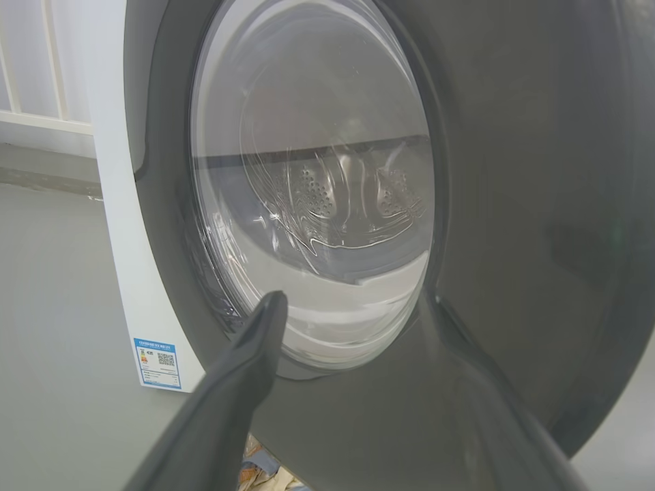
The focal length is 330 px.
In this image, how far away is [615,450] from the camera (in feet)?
1.950

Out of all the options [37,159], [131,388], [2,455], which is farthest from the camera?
[37,159]

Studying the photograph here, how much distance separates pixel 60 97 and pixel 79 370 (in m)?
1.114

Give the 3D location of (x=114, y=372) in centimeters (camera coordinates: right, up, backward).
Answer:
(-40.3, -24.3, -65.7)

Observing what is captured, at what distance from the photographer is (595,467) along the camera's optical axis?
0.556 meters

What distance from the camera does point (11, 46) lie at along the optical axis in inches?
47.95

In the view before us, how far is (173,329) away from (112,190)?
22.3 centimetres

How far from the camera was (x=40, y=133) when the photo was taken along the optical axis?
1450mm

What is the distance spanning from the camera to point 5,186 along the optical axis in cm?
135.7

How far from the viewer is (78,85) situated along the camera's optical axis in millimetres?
1256

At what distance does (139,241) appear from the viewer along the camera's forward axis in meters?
0.475

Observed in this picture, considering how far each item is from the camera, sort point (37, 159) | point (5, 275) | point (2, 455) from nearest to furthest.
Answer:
point (2, 455) < point (5, 275) < point (37, 159)

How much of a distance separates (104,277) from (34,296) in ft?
0.479

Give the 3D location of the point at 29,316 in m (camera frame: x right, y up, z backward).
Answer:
(-0.647, -0.156, -0.764)

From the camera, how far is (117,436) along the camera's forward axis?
0.549 meters

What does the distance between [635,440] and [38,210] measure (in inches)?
72.66

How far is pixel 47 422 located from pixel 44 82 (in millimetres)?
1249

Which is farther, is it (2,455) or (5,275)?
(5,275)

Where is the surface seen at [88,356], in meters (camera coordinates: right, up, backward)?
(-0.469, -0.220, -0.683)

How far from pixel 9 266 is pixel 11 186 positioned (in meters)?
0.663

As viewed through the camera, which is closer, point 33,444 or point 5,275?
point 33,444

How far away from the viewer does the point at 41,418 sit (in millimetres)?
560

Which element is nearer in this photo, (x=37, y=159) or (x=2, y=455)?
(x=2, y=455)
